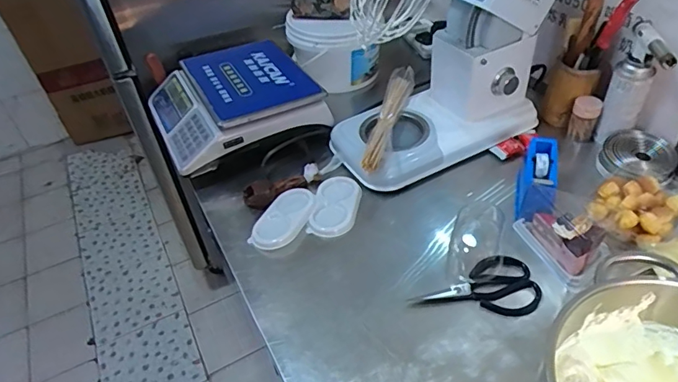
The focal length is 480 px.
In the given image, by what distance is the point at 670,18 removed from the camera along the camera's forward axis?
0.79 metres

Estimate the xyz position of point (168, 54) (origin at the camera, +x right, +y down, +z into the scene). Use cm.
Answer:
(-42.4, -33.9, 119.0)

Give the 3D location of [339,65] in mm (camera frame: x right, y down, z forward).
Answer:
(0, -295, 1116)

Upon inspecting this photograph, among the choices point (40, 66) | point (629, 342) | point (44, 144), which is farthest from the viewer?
point (44, 144)

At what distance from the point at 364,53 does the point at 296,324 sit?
2.229ft

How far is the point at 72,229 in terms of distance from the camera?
1.88 meters

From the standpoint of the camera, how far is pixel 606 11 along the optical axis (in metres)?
0.87

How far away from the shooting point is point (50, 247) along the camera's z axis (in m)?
1.84

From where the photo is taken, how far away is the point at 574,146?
3.160 feet

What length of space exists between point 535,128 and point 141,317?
1363 mm

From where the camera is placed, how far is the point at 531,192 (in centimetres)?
77.7

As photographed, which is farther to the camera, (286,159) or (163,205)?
(163,205)

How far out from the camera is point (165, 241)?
1.84m

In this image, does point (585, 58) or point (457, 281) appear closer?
point (457, 281)

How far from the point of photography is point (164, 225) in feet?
6.29

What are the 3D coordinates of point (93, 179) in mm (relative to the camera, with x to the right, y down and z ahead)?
(-1070, -50, 2091)

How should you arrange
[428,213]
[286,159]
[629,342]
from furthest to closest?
[286,159], [428,213], [629,342]

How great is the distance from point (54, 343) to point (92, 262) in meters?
0.32

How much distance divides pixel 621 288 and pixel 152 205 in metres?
1.84

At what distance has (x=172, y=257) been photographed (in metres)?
1.80

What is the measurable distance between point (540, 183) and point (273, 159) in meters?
0.50

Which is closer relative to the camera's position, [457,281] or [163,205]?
[457,281]

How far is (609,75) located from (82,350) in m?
1.66
